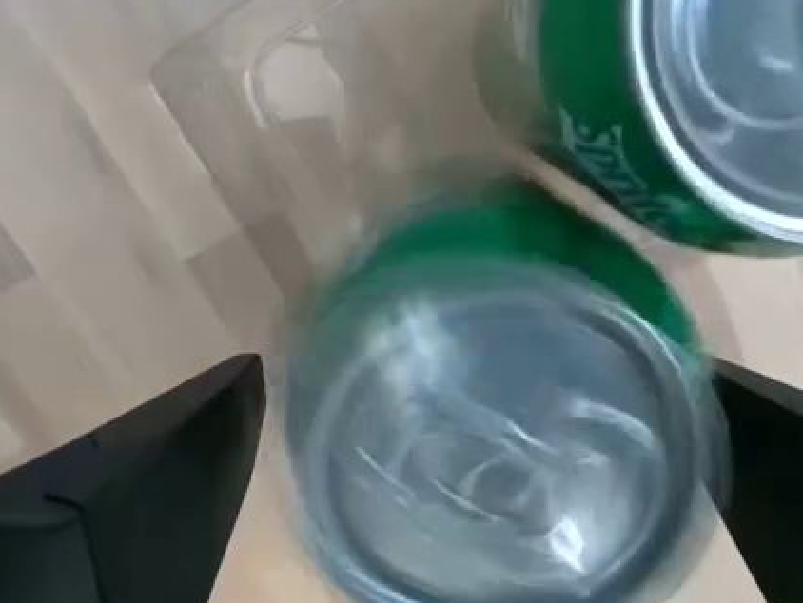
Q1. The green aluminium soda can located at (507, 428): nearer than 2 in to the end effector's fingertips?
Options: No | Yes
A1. Yes

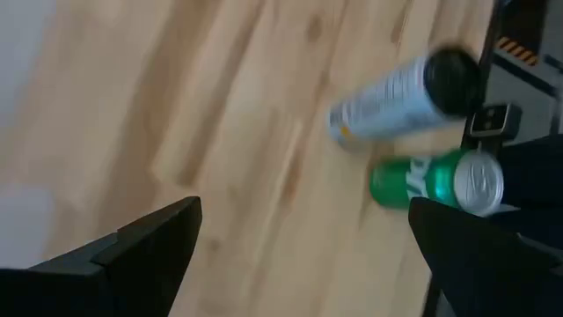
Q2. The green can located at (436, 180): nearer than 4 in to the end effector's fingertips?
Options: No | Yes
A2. No

